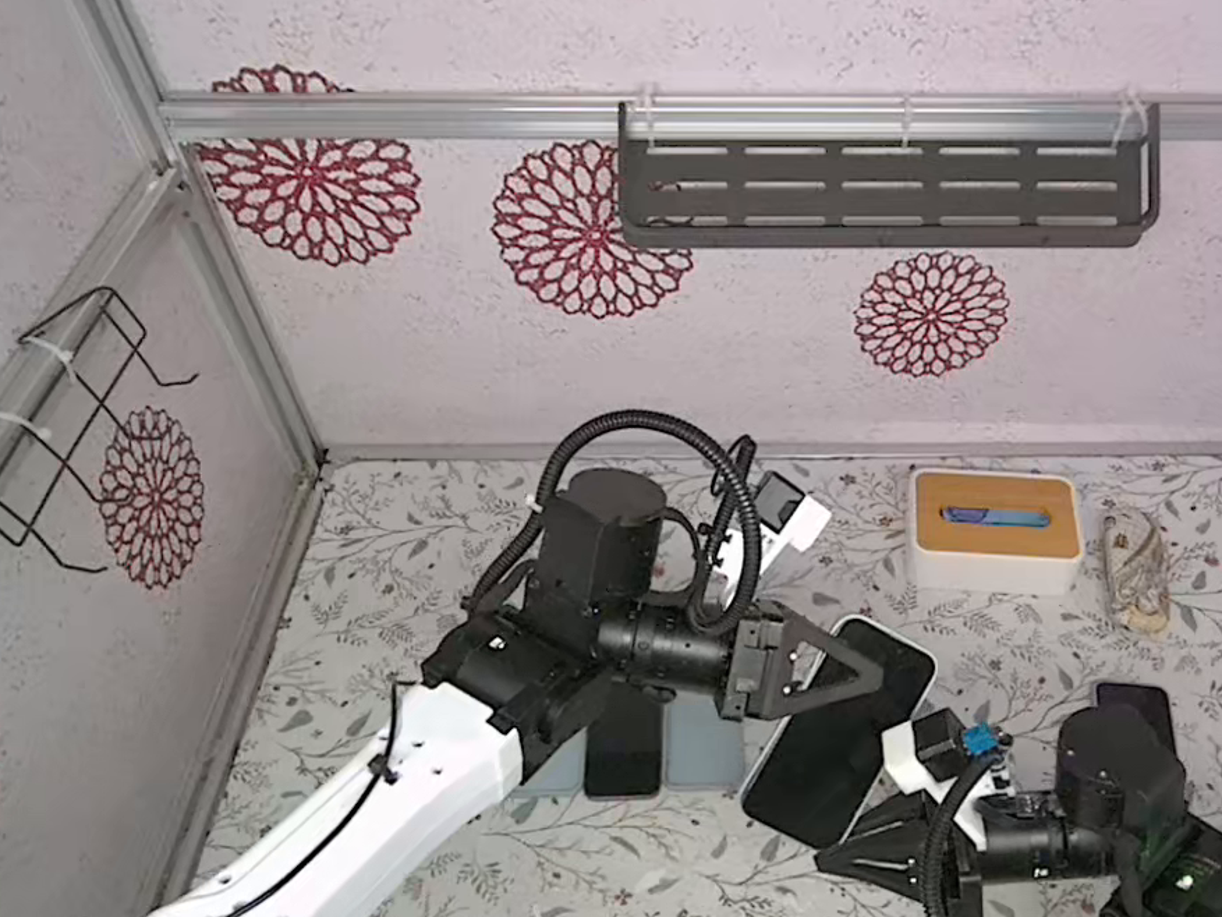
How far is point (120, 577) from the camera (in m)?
0.93
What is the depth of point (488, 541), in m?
1.15
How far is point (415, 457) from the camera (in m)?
1.25
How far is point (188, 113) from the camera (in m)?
0.93
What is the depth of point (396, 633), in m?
1.07
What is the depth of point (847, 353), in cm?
118.2
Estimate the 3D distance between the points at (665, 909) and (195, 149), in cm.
82.4
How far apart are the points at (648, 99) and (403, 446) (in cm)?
55.1
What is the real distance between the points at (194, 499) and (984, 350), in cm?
85.9
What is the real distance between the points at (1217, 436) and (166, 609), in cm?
118.8
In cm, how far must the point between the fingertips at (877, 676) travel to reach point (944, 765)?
7.8
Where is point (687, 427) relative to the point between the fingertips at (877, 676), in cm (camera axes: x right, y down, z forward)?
-11.2, -14.3, -12.7
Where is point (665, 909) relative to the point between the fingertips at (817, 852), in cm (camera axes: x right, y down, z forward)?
-11.8, 10.9, 20.6
